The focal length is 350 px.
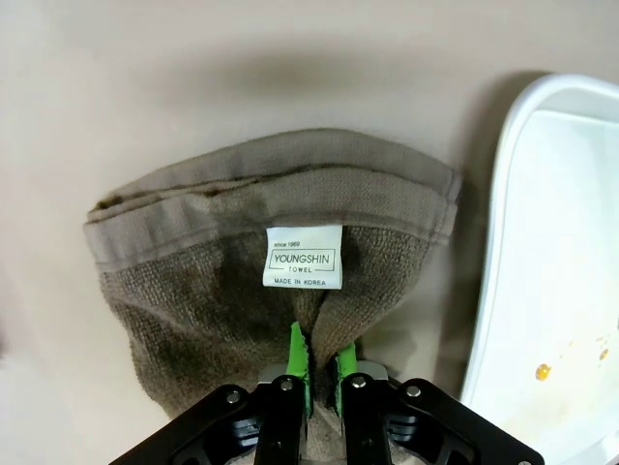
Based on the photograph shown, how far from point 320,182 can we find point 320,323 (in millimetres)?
49

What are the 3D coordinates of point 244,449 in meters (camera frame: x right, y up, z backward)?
(-0.018, -0.058, -0.085)

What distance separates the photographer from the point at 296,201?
4.75 inches

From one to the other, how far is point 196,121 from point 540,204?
0.530 ft

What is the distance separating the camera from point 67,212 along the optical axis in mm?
134

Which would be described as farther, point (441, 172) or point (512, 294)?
point (512, 294)

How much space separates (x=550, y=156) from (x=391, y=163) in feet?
0.292

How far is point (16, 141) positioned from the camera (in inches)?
4.75

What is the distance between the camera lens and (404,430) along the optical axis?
0.090m

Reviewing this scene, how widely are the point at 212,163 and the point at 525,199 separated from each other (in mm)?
142

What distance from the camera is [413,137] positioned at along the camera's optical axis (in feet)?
0.447

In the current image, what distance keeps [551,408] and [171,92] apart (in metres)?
0.313

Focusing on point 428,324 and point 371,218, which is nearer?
point 371,218

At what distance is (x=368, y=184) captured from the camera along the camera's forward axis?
0.391 ft

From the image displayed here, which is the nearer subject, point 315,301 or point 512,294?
point 315,301

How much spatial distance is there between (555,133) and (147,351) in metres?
0.213

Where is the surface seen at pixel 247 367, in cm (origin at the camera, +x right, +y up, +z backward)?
(-2.6, -5.2, -13.8)

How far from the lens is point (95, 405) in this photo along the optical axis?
171mm

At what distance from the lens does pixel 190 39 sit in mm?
117

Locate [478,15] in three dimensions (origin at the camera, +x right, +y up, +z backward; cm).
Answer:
(7.4, 9.9, -12.0)

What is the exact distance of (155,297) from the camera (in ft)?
0.415
